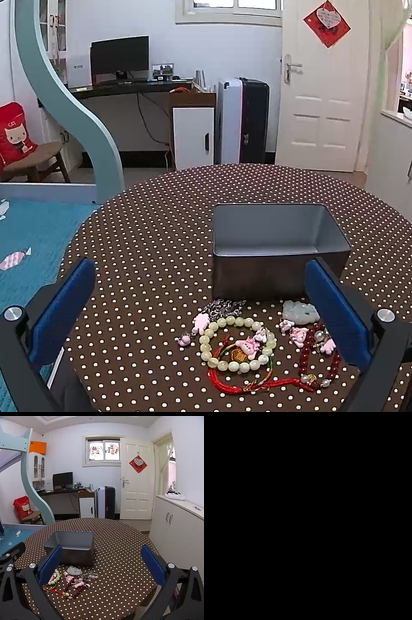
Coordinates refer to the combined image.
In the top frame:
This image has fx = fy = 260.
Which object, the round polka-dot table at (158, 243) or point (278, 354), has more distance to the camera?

The round polka-dot table at (158, 243) is further.

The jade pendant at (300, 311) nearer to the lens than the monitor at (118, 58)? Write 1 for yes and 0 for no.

1

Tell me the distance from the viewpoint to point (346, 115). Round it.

It's about 202 centimetres away.

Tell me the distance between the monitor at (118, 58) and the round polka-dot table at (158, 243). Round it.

Roughly 206 centimetres in a straight line.

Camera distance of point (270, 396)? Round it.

The depth is 18 centimetres.

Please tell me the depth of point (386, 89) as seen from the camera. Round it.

I'd say 183 centimetres.

